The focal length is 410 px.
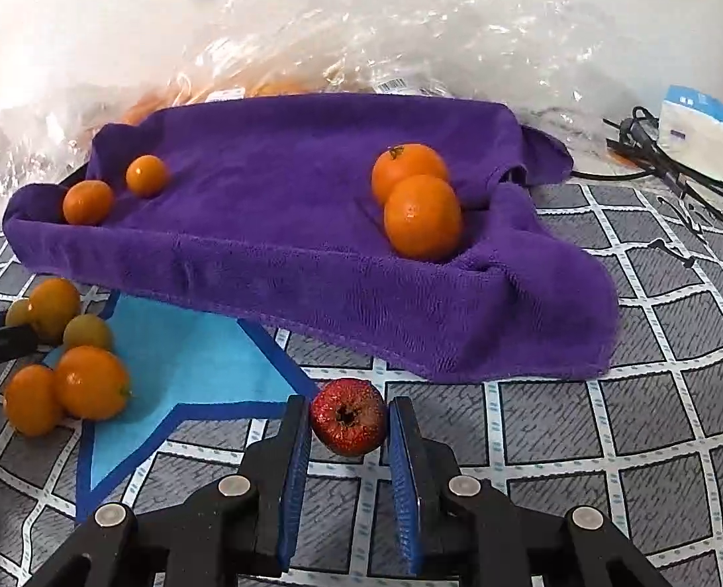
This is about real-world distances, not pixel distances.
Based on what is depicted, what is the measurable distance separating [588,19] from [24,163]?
0.592m

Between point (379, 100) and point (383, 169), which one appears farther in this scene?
point (379, 100)

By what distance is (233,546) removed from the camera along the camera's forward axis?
0.062 metres

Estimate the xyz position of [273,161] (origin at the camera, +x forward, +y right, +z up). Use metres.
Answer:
(0.291, -0.066, 0.100)

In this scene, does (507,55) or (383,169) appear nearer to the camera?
(383,169)

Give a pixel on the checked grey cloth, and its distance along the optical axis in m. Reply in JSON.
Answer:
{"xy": [639, 451], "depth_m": 0.114}

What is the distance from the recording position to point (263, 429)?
0.141 metres

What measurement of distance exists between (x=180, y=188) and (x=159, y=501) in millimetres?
228

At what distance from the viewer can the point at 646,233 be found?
19.4 centimetres

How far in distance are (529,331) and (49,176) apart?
1.453 feet

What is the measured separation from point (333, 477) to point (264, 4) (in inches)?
17.26

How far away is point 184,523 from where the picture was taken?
0.202 ft

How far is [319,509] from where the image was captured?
116mm

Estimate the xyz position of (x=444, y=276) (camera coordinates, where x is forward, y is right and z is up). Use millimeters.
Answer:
(137, 28, 6)

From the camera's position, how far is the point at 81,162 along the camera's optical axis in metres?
0.286

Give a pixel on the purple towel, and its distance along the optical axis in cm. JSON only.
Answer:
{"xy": [275, 225], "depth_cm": 22.6}

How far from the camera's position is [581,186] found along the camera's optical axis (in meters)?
0.236

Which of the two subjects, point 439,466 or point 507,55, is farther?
point 507,55

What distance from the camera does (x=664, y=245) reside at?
0.184 m
